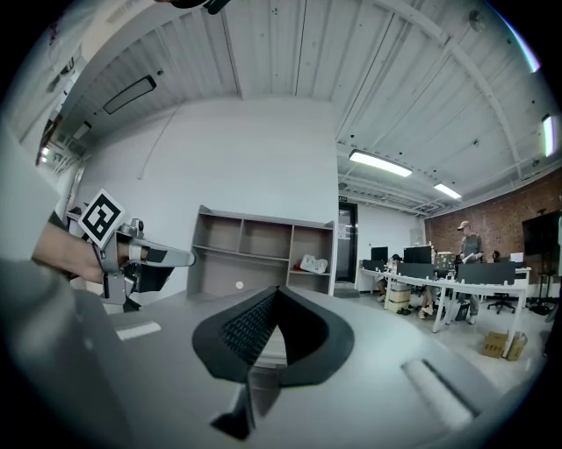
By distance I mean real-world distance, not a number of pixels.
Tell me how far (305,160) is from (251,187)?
0.49 meters

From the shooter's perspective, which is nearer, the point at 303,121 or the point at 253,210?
the point at 253,210

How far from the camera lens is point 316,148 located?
3.456 feet

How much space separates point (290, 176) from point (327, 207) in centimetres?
36.8

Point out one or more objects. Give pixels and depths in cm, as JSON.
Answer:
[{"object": "tissue pack", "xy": [313, 264], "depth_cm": 75.3}]

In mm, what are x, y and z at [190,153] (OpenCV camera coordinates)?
(-837, -652, 1012)

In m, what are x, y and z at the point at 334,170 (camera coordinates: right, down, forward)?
(0.439, -0.434, 1.014)

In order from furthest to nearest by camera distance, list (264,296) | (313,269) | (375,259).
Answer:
(375,259) > (313,269) > (264,296)

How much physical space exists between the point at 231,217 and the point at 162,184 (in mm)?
849

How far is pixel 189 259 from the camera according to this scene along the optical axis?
0.19m

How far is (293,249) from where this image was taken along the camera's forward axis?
34.60 inches

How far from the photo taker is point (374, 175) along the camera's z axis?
249.8 cm

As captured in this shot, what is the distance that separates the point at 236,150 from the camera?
102.2 centimetres

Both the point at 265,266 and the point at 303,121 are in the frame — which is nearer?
the point at 265,266

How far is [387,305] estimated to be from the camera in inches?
82.27

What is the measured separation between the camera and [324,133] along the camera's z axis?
1099 millimetres

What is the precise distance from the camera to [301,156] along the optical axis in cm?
102.8

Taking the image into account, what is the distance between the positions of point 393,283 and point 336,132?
3.03m
